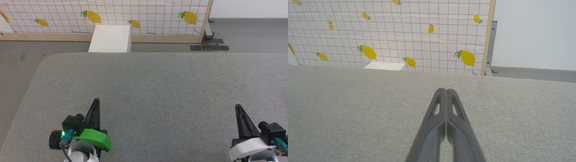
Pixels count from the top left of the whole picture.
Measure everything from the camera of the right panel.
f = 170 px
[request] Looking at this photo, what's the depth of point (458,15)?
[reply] It's about 0.812 m away.
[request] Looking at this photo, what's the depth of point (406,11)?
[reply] It's about 0.855 m away.
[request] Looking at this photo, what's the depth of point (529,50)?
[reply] It's about 0.978 m away.
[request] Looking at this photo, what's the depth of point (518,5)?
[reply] It's about 0.870 m away.
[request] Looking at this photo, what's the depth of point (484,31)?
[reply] It's about 0.821 m away.
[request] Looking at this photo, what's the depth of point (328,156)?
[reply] It's about 0.239 m away.
